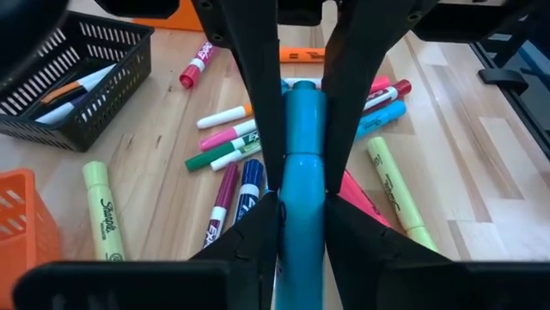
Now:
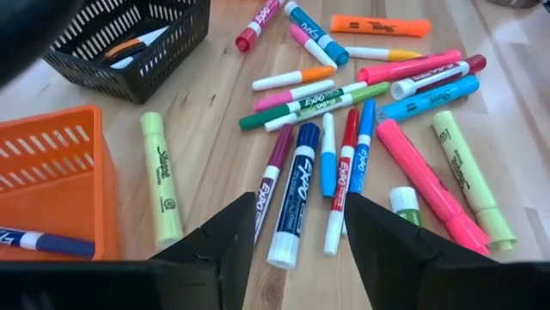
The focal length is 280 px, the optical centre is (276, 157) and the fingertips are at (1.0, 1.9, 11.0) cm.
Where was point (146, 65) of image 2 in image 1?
[84, 114]
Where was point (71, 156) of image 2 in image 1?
[5, 220]
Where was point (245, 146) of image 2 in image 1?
[192, 188]
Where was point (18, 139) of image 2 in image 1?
out of view
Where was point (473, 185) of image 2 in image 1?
[403, 206]
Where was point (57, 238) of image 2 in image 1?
out of view
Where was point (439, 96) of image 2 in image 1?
[371, 123]
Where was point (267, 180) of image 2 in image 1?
[214, 222]
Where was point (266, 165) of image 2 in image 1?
[213, 206]
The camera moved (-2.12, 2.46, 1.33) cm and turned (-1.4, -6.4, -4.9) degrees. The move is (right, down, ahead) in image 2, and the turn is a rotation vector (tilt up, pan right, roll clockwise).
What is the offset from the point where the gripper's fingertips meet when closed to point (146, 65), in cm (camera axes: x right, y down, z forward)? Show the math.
Match in image 1: (84, 114)
Lens distortion: small
Corrected for the turn = (84, 114) rotated by (1.4, 6.4, 4.9) degrees = (130, 96)
Shift in y = 96 − 65 = 31 px
Pixels from centre = 96 − 157 = -61 px
Depth = (focal length × move down − pixels from centre × move ahead) ÷ shift = (280 × 2.46 − (-61) × 1.33) ÷ 31 = (688.8 − (-81.13)) ÷ 31 = 769.93 ÷ 31 = 24.8 cm
Right of the camera ≈ -11.7 cm
Down from the camera ≈ -8.3 cm
From the fingertips = (right, down, depth) − fingertips = (-11.7, -8.3, 24.8) − (1.0, 1.9, 11.0) = (-12.7, -10.2, 13.8) cm
Would closing now pinch that exact spot? no
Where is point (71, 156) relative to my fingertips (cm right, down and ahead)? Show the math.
Match in image 1: (5, 220)
Lens distortion: small
Corrected for the turn = (5, 220) rotated by (1.4, 6.4, 4.9) degrees = (57, 188)
Shift in y = 188 − 156 = 32 px
Pixels from centre = 188 − 157 = 31 px
Depth = (focal length × move down − pixels from centre × move ahead) ÷ shift = (280 × 2.46 − 31 × 1.33) ÷ 32 = (688.8 − 41.23) ÷ 32 = 647.57 ÷ 32 = 20.2 cm
Right of the camera ≈ -15.0 cm
Down from the camera ≈ -0.1 cm
From the fingertips = (right, down, depth) − fingertips = (-15.0, -0.1, 20.2) − (1.0, 1.9, 11.0) = (-16.0, -2.0, 9.2) cm
Would closing now pinch that exact spot? no
